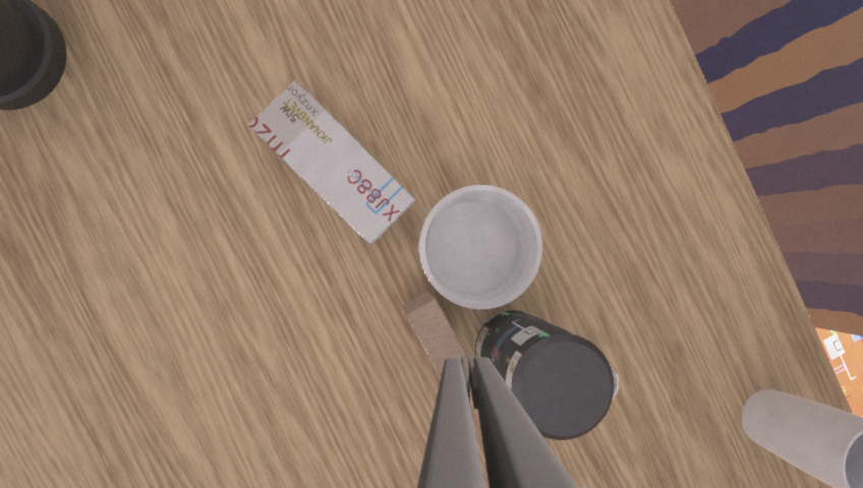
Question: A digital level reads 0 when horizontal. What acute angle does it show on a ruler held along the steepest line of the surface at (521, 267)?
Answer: ~82 degrees

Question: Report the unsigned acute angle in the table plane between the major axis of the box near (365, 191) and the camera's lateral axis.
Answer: ~45 degrees

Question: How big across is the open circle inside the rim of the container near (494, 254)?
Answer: ~87 millimetres

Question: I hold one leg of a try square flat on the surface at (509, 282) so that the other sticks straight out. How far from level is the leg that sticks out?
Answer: ~10 degrees

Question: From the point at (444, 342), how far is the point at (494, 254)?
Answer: ~100 millimetres

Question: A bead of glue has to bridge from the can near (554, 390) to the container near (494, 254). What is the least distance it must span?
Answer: ~13 millimetres

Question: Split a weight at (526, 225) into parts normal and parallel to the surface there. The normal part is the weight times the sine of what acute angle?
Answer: ~5 degrees

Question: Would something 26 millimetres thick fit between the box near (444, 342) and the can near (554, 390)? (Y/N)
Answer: N

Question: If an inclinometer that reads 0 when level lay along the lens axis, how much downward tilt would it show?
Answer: ~84 degrees

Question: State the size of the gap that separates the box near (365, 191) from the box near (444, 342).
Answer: ~57 millimetres

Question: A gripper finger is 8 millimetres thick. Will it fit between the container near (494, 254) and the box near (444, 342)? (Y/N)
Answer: N

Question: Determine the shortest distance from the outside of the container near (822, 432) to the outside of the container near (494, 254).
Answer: ~241 millimetres

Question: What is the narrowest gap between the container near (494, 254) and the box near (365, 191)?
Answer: ~14 millimetres

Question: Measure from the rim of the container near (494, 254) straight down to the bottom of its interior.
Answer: ~41 millimetres

